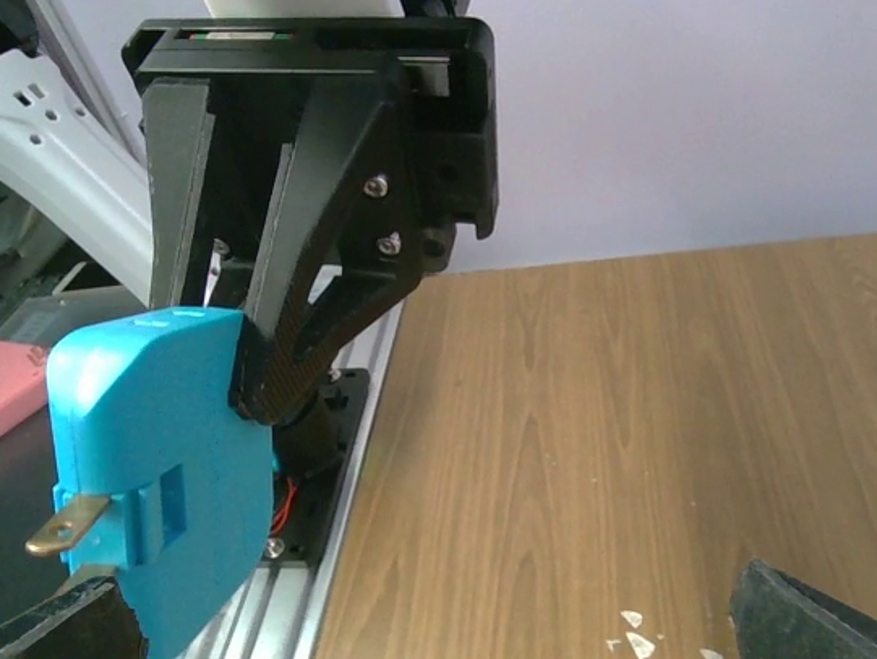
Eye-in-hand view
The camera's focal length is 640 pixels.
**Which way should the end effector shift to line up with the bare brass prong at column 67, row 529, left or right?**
left

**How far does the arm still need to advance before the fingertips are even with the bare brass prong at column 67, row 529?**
~0.9 cm

